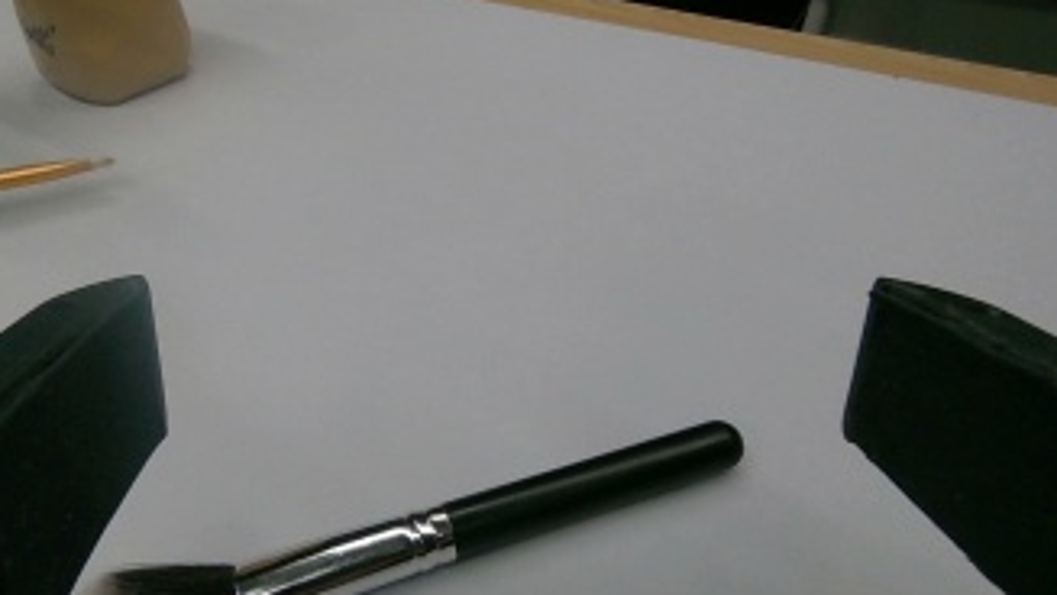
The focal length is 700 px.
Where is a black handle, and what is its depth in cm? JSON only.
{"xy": [570, 493], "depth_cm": 15.3}
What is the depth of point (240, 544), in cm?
15.9
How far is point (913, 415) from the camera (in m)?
0.081
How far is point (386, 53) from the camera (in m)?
0.377
